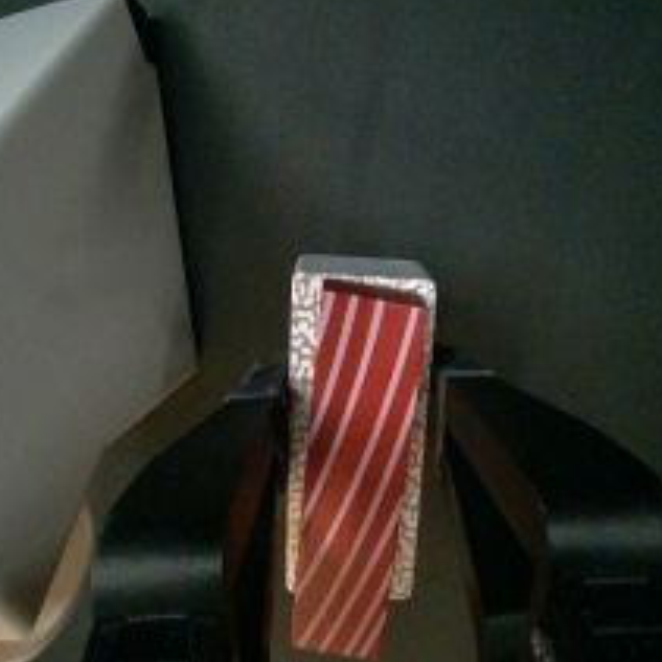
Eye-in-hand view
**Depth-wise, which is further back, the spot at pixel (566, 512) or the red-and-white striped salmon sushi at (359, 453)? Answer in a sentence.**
Between the spot at pixel (566, 512) and the red-and-white striped salmon sushi at (359, 453), the greater distance from the camera belongs to the red-and-white striped salmon sushi at (359, 453).

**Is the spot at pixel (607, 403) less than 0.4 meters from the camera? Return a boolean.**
true

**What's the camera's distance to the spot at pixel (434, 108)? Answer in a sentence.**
In camera coordinates, the spot at pixel (434, 108) has a depth of 0.154 meters.

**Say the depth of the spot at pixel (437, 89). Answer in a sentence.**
The spot at pixel (437, 89) lies at roughly 0.153 meters from the camera.

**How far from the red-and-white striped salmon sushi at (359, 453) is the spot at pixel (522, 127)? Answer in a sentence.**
The vector from the spot at pixel (522, 127) to the red-and-white striped salmon sushi at (359, 453) has a length of 0.092 meters.

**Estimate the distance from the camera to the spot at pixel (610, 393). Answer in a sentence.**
In camera coordinates, the spot at pixel (610, 393) has a depth of 0.159 meters.

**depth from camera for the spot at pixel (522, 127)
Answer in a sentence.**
The spot at pixel (522, 127) lies at roughly 0.150 meters from the camera.

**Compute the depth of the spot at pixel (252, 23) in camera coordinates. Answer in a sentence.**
The camera sees the spot at pixel (252, 23) at a depth of 0.160 meters.

